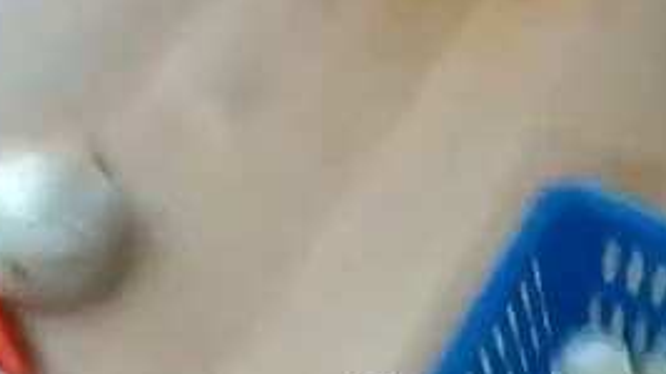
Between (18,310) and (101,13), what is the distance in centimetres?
12.7

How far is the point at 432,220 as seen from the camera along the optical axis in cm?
26.6

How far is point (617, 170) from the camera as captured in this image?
10.33 inches

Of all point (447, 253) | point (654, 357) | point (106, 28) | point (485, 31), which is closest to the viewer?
point (654, 357)

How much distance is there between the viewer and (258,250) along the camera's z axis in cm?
27.2

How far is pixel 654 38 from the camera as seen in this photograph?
0.29m

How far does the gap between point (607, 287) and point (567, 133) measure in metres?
0.08

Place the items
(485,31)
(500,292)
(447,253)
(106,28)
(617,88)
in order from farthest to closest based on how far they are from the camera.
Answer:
(106,28), (485,31), (617,88), (447,253), (500,292)

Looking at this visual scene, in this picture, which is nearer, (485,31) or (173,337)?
(173,337)

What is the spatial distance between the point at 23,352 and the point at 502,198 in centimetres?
15.5

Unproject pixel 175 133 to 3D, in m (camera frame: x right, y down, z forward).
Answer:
(-0.054, -0.018, 0.306)

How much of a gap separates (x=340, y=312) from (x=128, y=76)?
5.14 inches

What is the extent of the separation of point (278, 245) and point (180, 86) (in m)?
0.08

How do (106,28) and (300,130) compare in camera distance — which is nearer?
(300,130)

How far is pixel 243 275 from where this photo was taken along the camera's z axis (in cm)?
26.8

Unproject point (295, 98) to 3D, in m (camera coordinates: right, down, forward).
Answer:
(-0.012, -0.031, 0.305)

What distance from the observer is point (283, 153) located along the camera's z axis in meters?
0.29

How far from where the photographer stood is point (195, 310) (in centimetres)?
26.4

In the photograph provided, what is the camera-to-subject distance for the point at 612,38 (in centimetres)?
29.3

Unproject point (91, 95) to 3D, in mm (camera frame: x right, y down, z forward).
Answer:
(-86, -32, 323)

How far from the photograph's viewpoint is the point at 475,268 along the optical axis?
252 millimetres

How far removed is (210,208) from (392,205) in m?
0.06

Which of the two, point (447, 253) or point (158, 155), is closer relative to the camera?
point (447, 253)
